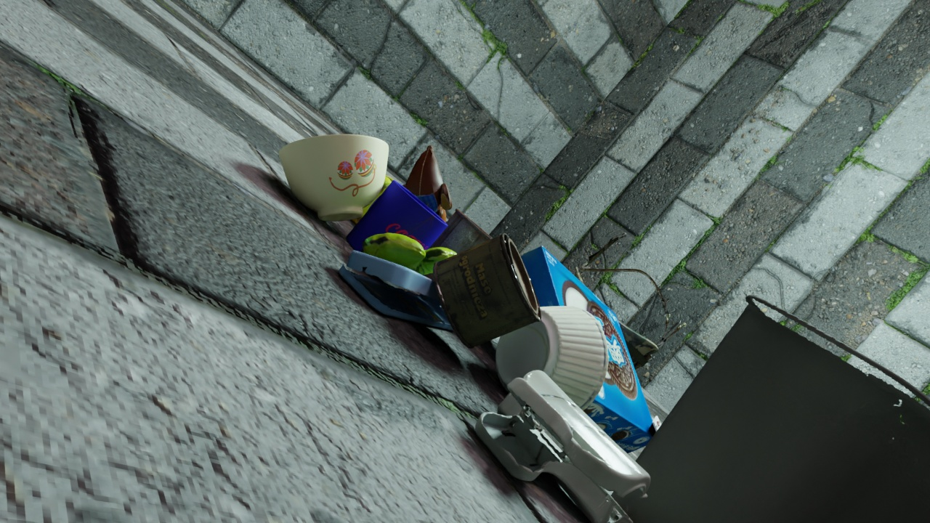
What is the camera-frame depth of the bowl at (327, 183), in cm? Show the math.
Edges: (278, 154), (388, 154)
Physical size parallel to the image plane ≈ 11.9 cm
Size in pixels = 388 − 278 = 110 px
Focal length ≈ 670 px
Distance from the camera = focal length × physical size / size in pixels = 670 × 11.9 / 110 = 72.5 cm
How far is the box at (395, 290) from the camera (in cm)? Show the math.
Edges: (339, 272), (444, 311)
Physical size parallel to the image plane ≈ 11.0 cm
Size in pixels = √((444 − 339)² + (311 − 272)²) = 112 px
Distance from the camera = focal length × physical size / size in pixels = 670 × 11.0 / 112 = 65.8 cm
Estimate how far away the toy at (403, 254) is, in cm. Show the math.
Edges: (369, 236), (445, 259)
Physical size parallel to the image plane ≈ 8.2 cm
Size in pixels = √((445 − 369)² + (259 − 236)²) = 79 px
Distance from the camera = focal length × physical size / size in pixels = 670 × 8.2 / 79 = 69.5 cm
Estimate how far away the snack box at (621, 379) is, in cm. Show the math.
Edges: (543, 247), (633, 451)
Physical size parallel to the image plane ≈ 27.7 cm
Size in pixels = √((633 − 543)² + (451 − 247)²) = 223 px
Distance from the camera = focal length × physical size / size in pixels = 670 × 27.7 / 223 = 83.2 cm
